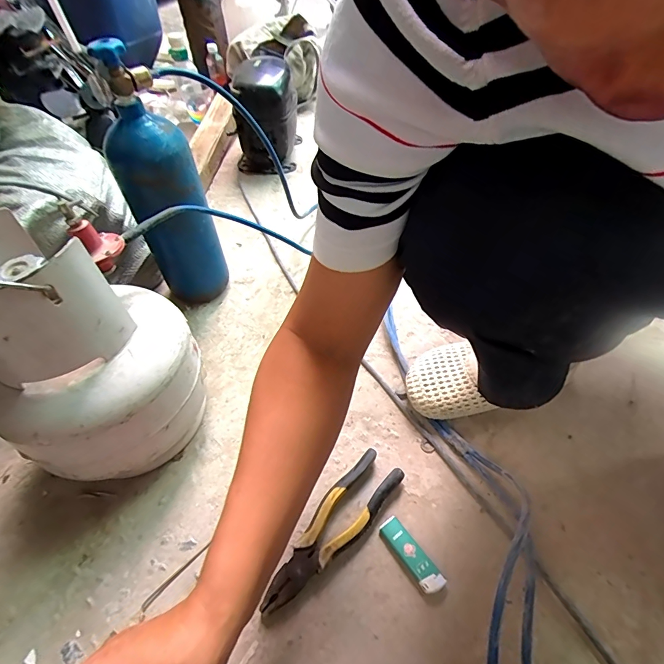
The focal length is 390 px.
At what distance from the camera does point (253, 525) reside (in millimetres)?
277

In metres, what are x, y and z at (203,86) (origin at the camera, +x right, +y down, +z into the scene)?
(-0.368, -0.702, 1.119)

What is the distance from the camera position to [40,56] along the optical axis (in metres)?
0.829

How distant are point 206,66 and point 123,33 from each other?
0.225m

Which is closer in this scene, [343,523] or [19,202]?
[343,523]

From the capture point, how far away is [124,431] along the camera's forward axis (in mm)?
387

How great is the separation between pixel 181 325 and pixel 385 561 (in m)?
0.345

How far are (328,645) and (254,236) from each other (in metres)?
0.680

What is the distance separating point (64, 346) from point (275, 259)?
1.516 ft

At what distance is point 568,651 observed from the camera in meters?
0.367

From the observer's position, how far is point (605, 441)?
1.655 feet

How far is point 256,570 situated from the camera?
0.266m

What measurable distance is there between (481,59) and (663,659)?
0.524 m

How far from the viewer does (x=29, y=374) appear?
1.127ft

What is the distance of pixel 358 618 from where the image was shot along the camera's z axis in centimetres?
38.8

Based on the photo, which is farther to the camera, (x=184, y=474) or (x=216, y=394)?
(x=216, y=394)

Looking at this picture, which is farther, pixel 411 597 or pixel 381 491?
pixel 381 491

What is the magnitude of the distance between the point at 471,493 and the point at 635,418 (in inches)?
10.09

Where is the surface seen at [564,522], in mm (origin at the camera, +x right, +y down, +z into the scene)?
(261, 215, 441)

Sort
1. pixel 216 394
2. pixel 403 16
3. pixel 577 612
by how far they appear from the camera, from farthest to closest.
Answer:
pixel 216 394, pixel 577 612, pixel 403 16

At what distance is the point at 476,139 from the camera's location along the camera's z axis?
0.168 metres

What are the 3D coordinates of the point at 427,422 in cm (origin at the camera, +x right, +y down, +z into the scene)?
(12.7, 12.1, 52.2)

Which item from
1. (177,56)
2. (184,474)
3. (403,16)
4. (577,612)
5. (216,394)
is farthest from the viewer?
(177,56)
